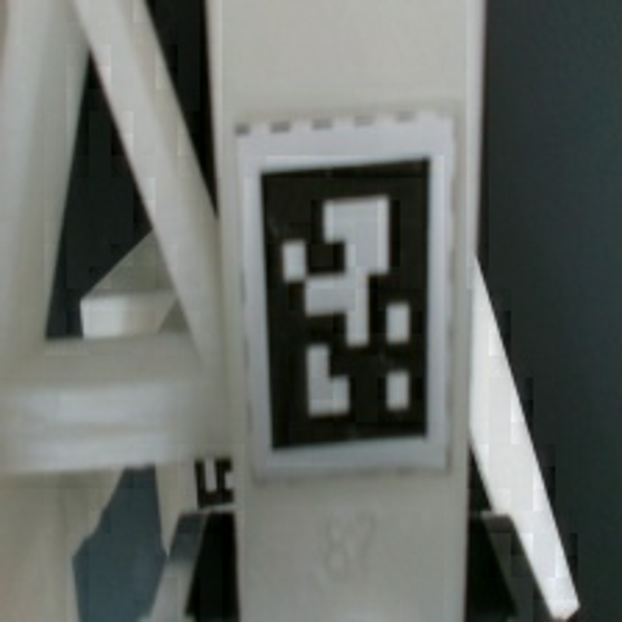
I need to know which is nearer the camera, the surface at [534, 79] or the surface at [129, 517].
[A] the surface at [534, 79]
[B] the surface at [129, 517]
A
What's the 3D distance the surface at [534, 79] to the surface at [587, 551]?
[A] 0.141 m
[B] 0.088 m
A
If you measured straight from the surface at [565, 93] to the surface at [562, 106] with a ruler, what would you get, in m?
0.003 m
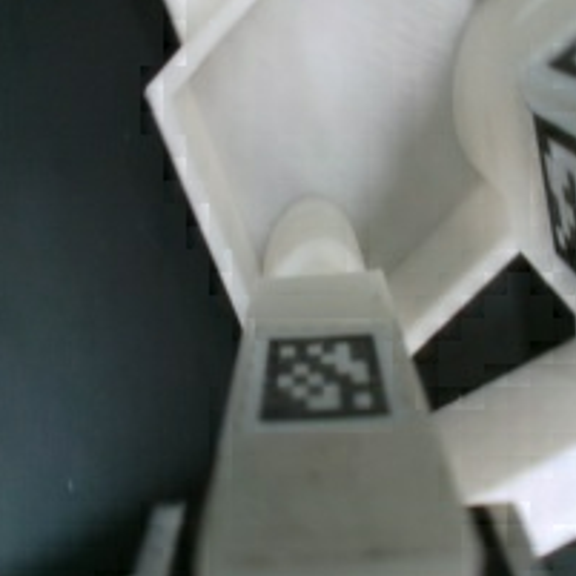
What's the 3D distance the surface at [156, 325] to the surface at [299, 147]?
[A] 0.035 m
[B] 0.058 m
B
If you measured straight from the surface at [101, 270] to the surface at [173, 222] with a ruler, what would you get?
[A] 0.240 m
[B] 0.025 m
[C] 0.053 m
[D] 0.113 m
B
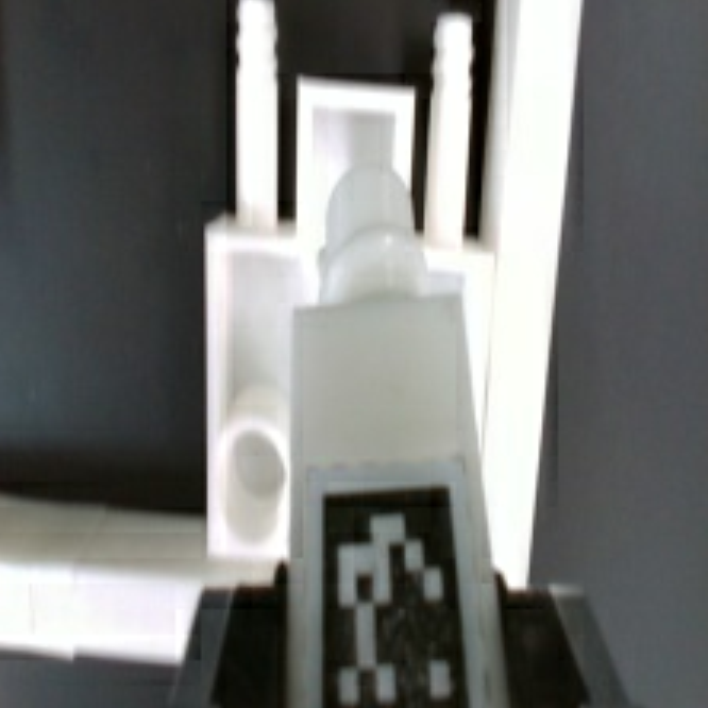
What's the 3D distance the surface at [301, 224] to the surface at [575, 183]?
[A] 0.112 m
[B] 0.070 m
A
If you measured straight from the surface at [438, 33] to the surface at [693, 279] with a ruler, what would you get?
[A] 0.124 m
[B] 0.085 m
A
